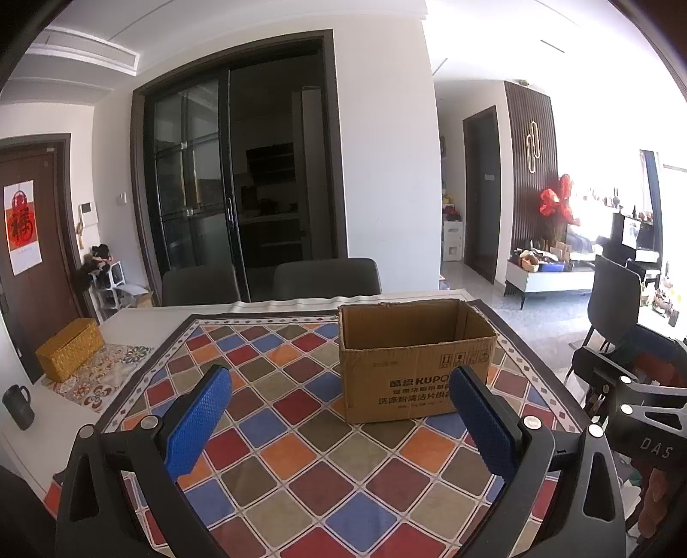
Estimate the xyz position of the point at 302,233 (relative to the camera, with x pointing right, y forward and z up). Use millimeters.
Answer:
(-265, 1809, 409)

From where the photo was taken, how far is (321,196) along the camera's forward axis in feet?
5.214

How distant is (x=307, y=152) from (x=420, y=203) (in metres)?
0.779

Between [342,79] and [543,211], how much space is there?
2207 mm

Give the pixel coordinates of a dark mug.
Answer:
[17, 406]

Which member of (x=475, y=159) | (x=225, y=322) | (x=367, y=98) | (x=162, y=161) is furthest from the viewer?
(x=475, y=159)

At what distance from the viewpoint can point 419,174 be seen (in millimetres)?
1388

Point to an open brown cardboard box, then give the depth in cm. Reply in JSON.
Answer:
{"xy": [412, 365], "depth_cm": 33.4}

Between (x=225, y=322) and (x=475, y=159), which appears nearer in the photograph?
(x=225, y=322)

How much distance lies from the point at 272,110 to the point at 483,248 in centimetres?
289.9

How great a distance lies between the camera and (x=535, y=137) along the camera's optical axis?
172.3cm

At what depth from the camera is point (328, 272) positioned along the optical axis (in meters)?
0.892

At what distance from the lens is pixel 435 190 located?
1422 millimetres

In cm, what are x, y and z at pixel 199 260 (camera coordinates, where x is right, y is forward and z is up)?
(-102.1, 171.5, 22.7)

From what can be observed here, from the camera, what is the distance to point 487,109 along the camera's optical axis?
2.064 m

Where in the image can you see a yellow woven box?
[69, 350]

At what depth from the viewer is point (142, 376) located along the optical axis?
1.595ft

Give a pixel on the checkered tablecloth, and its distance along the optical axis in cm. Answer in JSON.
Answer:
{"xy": [275, 412], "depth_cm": 41.5}

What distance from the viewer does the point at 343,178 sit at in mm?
1395

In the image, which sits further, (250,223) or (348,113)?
(250,223)

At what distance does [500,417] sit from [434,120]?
166.3 centimetres
